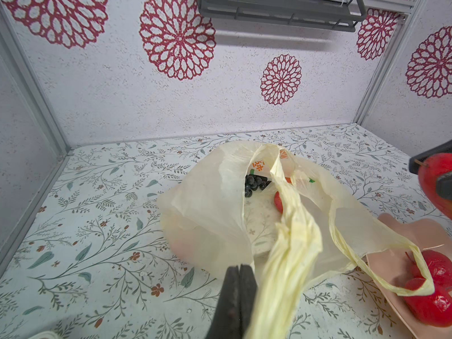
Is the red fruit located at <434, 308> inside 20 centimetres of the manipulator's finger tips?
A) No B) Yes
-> A)
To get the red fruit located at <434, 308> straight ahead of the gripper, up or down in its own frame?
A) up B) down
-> B)
